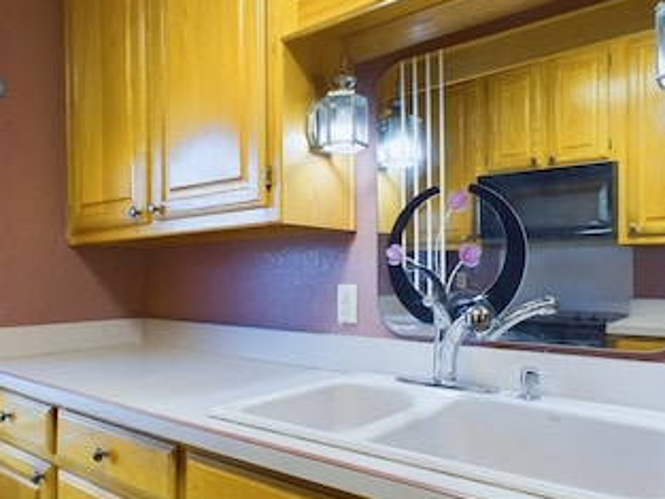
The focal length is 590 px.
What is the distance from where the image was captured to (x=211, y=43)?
5.08ft

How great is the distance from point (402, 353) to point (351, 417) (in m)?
0.21

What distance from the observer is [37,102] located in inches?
80.8

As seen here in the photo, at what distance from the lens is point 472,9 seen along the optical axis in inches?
51.6

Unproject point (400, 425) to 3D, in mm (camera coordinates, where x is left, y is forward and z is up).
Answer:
(-125, 1121, -329)

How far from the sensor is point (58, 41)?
6.88ft

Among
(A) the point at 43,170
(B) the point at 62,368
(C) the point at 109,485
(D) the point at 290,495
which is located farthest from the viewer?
(A) the point at 43,170

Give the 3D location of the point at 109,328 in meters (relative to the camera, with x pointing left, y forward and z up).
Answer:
(0.86, 2.25, -0.30)

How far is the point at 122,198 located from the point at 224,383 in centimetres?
74

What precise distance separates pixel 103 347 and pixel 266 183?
1158 millimetres

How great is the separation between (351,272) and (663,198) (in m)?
0.79

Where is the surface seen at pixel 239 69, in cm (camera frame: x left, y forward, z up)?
(24, 148, 46)

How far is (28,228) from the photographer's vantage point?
203 centimetres

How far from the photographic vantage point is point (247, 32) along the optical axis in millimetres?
1458

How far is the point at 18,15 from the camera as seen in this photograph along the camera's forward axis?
200 cm

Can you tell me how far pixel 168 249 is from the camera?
230cm

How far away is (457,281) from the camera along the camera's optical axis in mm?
1462

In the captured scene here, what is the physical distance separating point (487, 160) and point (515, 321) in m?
0.40

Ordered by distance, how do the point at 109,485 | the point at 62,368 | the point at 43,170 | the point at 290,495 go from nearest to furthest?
the point at 290,495 < the point at 109,485 < the point at 62,368 < the point at 43,170

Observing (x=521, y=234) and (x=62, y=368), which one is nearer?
(x=521, y=234)

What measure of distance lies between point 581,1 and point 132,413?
1.30m

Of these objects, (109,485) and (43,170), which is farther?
(43,170)
